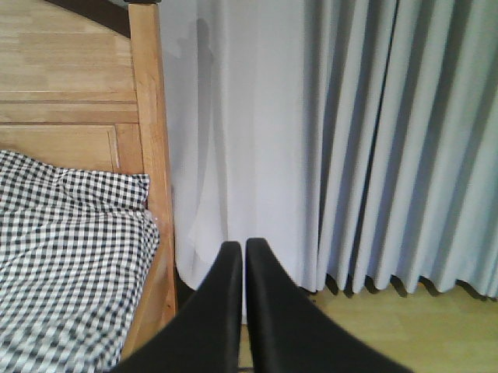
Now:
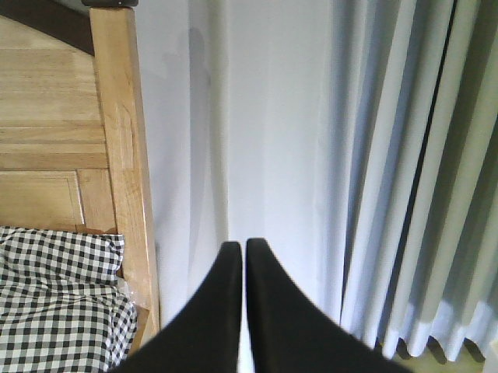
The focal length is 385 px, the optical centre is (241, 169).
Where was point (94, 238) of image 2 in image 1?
[127, 176]
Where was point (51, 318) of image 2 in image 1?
[102, 223]
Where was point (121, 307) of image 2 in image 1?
[148, 225]
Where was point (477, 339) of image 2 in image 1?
[432, 277]
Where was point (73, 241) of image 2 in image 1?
[112, 178]
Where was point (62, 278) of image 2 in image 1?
[105, 203]
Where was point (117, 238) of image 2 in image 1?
[144, 177]
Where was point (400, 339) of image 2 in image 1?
[367, 276]
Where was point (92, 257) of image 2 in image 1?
[126, 190]
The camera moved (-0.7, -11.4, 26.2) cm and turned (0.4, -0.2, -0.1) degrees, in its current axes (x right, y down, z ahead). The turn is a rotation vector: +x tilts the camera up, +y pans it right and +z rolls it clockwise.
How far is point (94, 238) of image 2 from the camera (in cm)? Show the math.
Match in image 1: (127, 176)
Lens distortion: small
With the camera's turn undone = (127, 176) rotated by (-0.4, 0.2, 0.1) degrees = (128, 178)
Shift in y = 178 - 238 = -60 px
Pixels from centre = 178 - 169 = 9 px
Depth = (focal length * move down - pixels from centre * move ahead) / shift = (385 * (-11.4) - 9 * 26.2) / (-60) = (-4389 - 235.8) / (-60) = -4624.8 / (-60) = 77.1 cm
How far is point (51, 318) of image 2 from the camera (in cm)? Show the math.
Match in image 1: (102, 223)
Lens distortion: small
With the camera's turn undone = (102, 223) rotated by (-0.4, 0.2, 0.1) degrees = (103, 225)
Shift in y = 225 - 318 = -93 px
Pixels from centre = 225 - 169 = 56 px
Depth = (focal length * move down - pixels from centre * move ahead) / shift = (385 * (-11.4) - 56 * 26.2) / (-93) = (-4389 - 1467.2) / (-93) = -5856.2 / (-93) = 63.0 cm
